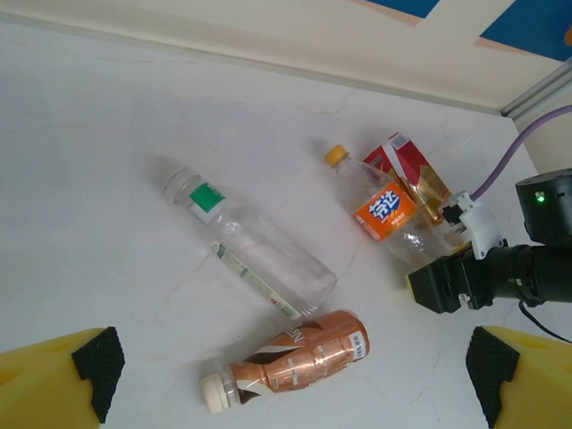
Claim one: the copper-brown bottle at (299, 362) sits left of the orange-labelled bottle at (386, 211). Claim two: the copper-brown bottle at (299, 362) sits right of the orange-labelled bottle at (386, 211). Which claim is true, the second claim or the first claim?
A: the second claim
B: the first claim
-> B: the first claim
Suppose the image is mirrored so that its left and right trade places. Is the orange-labelled bottle at (386, 211) then on the left or right side?
A: left
B: right
-> A: left
If the photo is cropped starting at the upper edge, would the orange-labelled bottle at (386, 211) be removed before the copper-brown bottle at (299, 362)?
A: no
B: yes
-> B: yes
